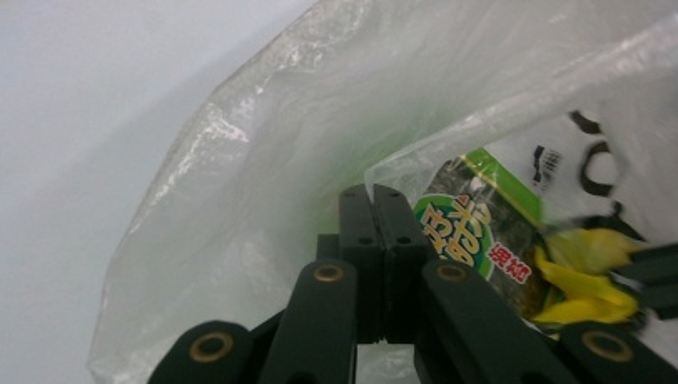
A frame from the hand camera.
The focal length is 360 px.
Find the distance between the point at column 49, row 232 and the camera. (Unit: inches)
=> 6.8
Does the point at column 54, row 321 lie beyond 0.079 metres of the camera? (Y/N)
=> Y.
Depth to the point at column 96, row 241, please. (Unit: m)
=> 0.174
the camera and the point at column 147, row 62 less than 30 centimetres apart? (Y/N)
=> Y.
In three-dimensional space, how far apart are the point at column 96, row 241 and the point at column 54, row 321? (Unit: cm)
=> 3.8
